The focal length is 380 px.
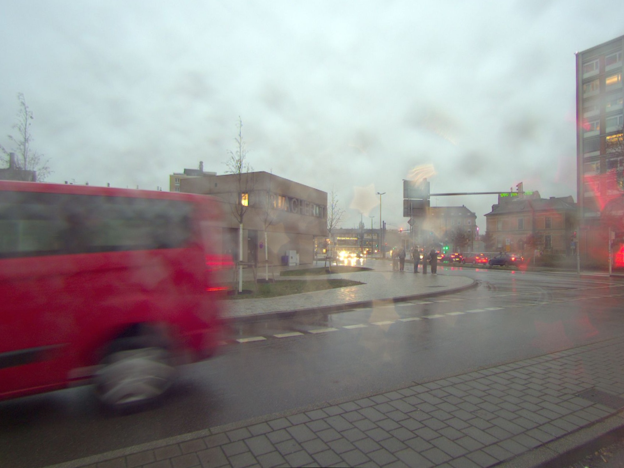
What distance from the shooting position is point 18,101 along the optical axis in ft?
9.94

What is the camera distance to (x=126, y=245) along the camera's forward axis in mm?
3427

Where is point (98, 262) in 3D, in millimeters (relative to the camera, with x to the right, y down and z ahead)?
(-1822, 236, 3317)

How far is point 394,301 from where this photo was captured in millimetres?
10344

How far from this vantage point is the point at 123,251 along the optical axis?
347 centimetres

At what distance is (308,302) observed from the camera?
9677 millimetres

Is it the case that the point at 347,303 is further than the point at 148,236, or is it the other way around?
the point at 347,303

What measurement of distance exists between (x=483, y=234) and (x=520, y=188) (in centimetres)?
3383

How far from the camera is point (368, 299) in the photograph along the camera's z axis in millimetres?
10404

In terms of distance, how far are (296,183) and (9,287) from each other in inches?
1342

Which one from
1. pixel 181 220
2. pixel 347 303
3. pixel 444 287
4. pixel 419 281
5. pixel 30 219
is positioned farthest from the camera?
pixel 419 281

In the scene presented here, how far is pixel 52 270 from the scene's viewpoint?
3152 mm

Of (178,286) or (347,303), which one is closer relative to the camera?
(178,286)

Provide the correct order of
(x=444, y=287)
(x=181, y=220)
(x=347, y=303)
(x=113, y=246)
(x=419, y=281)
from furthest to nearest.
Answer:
(x=419, y=281), (x=444, y=287), (x=347, y=303), (x=181, y=220), (x=113, y=246)

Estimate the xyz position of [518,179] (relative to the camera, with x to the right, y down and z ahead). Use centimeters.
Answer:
(1525, -386, 2799)

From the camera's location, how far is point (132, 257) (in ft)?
11.5

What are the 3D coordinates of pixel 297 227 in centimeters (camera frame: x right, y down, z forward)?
(-140, -61, 3699)

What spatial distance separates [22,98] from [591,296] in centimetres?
3097

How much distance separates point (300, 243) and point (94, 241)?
3421 cm

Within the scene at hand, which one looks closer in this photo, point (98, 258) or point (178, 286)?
point (98, 258)

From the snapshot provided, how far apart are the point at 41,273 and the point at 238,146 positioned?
11.1 m

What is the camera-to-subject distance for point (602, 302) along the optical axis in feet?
82.7

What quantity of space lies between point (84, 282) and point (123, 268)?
310 mm
